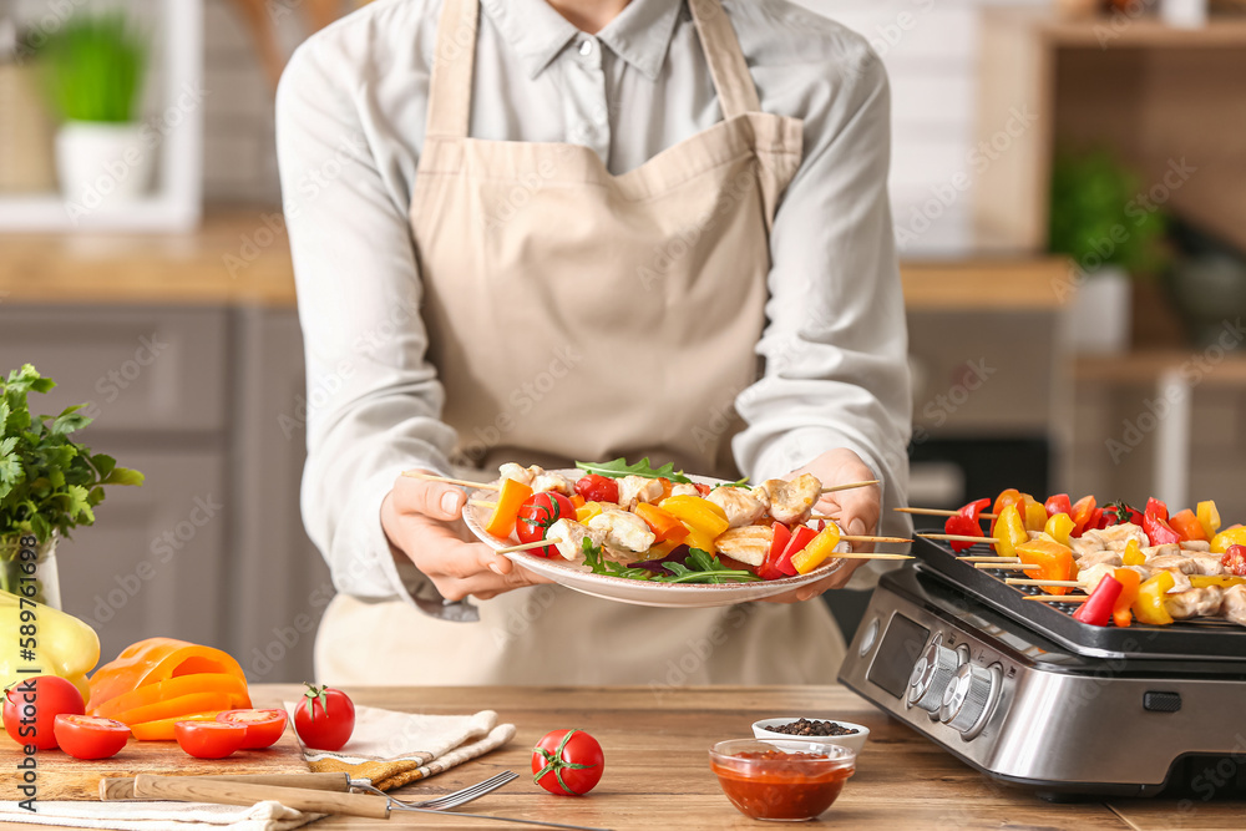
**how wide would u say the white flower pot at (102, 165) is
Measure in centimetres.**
Probably around 12.1 centimetres.

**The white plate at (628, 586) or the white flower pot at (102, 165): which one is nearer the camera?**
Closer: the white plate

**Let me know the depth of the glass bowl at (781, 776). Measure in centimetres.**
128.9 centimetres or so.

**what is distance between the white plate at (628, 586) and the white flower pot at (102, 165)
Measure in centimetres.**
Best guess: 171.4 centimetres.

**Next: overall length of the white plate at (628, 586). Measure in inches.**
I'd put the white plate at (628, 586) at 9.7 inches.

